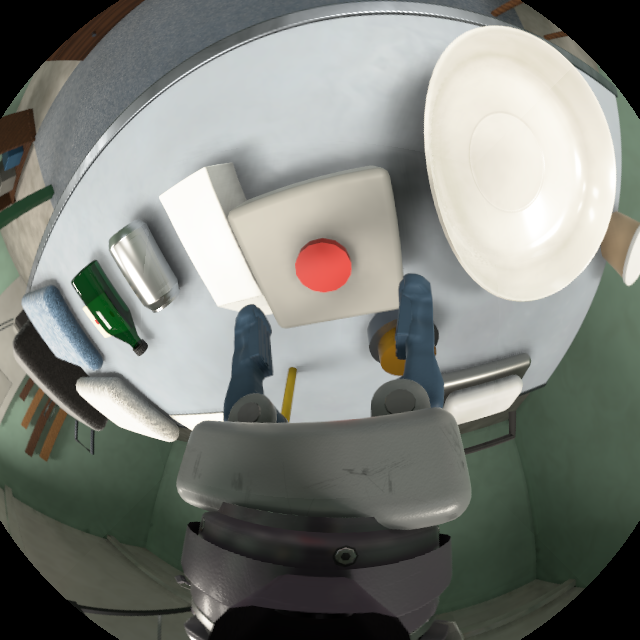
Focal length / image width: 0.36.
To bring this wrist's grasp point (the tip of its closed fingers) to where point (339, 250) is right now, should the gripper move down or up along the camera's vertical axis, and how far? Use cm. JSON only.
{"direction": "up", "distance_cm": 4.2}

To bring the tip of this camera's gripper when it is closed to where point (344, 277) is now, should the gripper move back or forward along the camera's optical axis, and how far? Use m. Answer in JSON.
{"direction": "forward", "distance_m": 0.053}

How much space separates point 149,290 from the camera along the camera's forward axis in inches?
8.93

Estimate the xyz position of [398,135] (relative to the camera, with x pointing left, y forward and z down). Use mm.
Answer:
(-76, 160, -178)

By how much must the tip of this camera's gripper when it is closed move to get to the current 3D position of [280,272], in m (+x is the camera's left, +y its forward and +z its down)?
(0.039, 0.065, -0.031)

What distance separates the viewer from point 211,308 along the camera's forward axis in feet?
1.035

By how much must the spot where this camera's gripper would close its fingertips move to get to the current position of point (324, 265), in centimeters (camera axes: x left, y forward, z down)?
(0.2, 4.8, -3.3)

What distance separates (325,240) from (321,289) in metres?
0.041

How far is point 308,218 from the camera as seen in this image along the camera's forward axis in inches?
6.13

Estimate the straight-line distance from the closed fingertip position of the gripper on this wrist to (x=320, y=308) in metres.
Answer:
0.088

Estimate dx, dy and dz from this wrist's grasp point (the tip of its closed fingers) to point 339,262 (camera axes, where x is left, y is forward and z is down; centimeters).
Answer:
(-0.9, 4.5, -3.5)

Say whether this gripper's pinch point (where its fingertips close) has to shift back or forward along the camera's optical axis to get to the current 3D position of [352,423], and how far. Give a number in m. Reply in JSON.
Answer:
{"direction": "back", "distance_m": 0.076}

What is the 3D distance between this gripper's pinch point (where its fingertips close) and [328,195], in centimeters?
8.2

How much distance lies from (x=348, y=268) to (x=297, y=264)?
0.039 m

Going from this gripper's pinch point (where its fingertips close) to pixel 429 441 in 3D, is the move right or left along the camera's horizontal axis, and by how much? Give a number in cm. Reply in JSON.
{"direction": "right", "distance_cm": 1.6}

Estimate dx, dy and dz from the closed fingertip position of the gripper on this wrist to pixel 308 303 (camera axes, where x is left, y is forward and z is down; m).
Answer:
(0.016, 0.084, -0.006)

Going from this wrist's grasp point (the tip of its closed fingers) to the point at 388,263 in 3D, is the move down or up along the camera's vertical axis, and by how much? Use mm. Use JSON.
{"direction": "up", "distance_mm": 37}

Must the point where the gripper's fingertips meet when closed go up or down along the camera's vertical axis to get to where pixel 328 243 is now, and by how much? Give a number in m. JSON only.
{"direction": "up", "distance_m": 0.047}

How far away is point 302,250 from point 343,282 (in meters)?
0.042

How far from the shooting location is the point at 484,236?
0.195 meters
